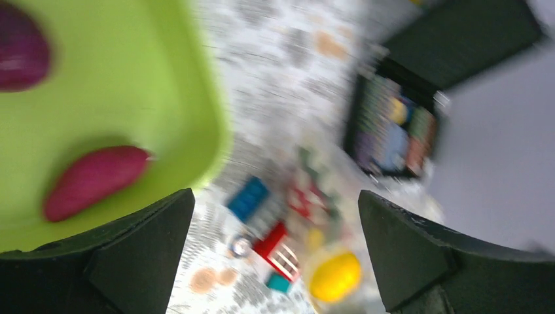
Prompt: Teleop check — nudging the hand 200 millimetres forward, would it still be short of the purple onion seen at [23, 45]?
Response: no

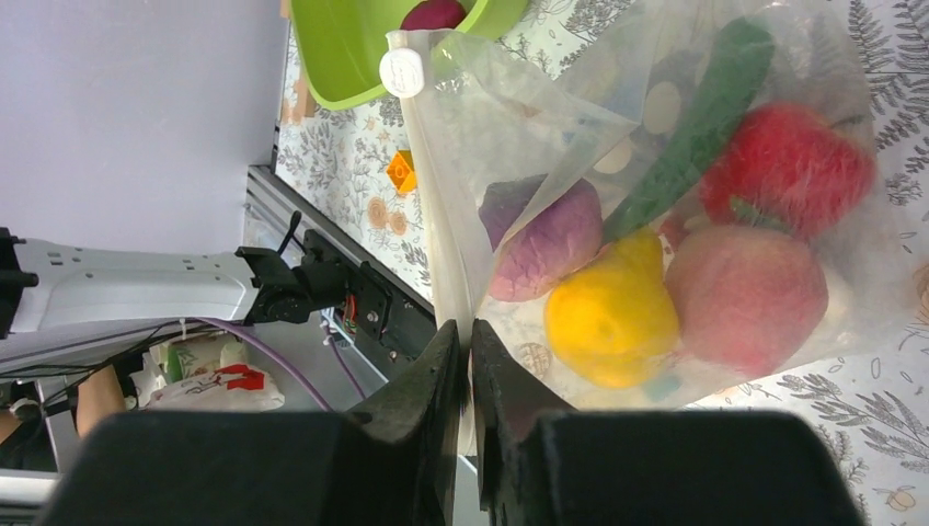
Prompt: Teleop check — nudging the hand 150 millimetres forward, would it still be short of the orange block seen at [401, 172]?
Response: yes

